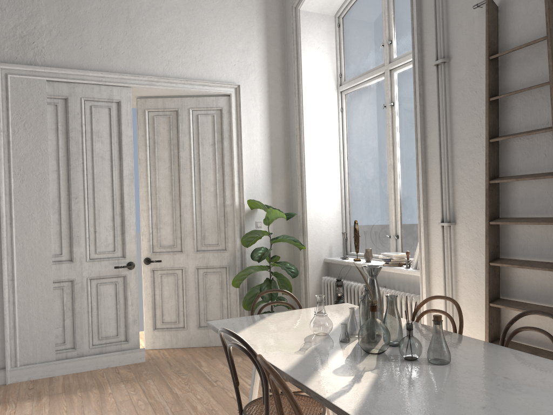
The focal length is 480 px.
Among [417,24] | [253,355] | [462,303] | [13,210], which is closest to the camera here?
[253,355]

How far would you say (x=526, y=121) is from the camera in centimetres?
286

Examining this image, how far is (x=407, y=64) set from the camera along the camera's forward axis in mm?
4498

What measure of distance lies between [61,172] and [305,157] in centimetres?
251

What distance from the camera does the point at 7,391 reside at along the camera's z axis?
418 cm

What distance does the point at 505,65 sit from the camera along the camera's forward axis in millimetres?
2977

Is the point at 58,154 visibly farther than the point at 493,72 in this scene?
Yes

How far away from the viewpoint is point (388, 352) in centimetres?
233

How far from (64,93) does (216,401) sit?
3.20 meters

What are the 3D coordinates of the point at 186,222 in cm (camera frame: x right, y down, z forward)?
(-101, 12, 535)

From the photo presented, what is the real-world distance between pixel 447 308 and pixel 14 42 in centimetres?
444

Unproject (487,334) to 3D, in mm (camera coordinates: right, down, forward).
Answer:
(1332, 777, 3025)

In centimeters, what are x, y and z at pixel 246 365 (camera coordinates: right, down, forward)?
(-29, 150, 466)

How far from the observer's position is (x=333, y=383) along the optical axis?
1940mm

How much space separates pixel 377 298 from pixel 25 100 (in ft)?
12.4

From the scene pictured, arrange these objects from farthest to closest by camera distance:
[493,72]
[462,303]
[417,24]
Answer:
[417,24]
[462,303]
[493,72]

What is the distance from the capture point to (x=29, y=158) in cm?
450

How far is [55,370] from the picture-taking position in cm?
454

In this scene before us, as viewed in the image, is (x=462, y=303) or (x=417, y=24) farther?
(x=417, y=24)

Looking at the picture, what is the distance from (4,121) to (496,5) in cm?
415

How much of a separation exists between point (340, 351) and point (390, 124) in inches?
115

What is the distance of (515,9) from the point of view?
2.90 metres
